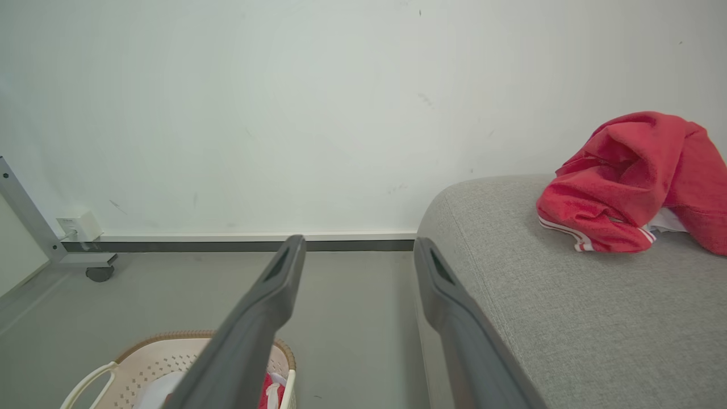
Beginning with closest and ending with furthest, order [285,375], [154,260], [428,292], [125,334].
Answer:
[428,292], [285,375], [125,334], [154,260]

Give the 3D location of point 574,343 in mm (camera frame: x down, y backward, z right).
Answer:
(92, -209, 165)

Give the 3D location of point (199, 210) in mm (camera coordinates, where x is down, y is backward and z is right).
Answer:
(-46, -808, -481)

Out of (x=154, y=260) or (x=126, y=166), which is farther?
(x=154, y=260)

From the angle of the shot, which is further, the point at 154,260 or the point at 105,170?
the point at 154,260

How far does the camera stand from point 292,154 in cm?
70.2

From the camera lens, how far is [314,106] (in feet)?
2.095

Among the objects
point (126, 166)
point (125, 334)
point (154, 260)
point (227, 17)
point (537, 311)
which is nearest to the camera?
point (537, 311)

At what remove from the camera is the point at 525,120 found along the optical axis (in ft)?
2.060

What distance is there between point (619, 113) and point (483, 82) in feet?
1.084

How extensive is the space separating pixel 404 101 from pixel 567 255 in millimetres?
480

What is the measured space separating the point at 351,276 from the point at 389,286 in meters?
0.112

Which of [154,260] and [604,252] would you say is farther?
[154,260]

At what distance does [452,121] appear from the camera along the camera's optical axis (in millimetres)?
639

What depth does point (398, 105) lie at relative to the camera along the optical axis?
2.059 ft

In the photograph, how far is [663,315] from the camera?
203 mm

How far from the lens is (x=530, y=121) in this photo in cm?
62.8

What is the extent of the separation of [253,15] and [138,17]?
254mm

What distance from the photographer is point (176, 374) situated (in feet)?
1.572

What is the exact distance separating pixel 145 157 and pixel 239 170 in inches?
10.18

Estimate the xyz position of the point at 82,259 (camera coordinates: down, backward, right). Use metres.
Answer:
(0.098, -0.759, -0.809)

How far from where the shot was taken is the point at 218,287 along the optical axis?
2.485 ft

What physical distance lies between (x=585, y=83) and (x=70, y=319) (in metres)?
1.362
